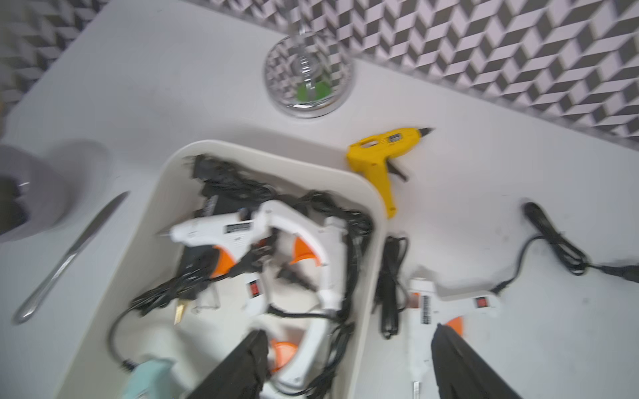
How far ahead along the tool axis is the yellow glue gun at pixel [381, 155] from the TCP? -> 10.1 in
With depth held fixed, what translation aligns the gripper with the yellow glue gun at pixel [381, 155]? -> right: 2.7 in and up: 0.1 in
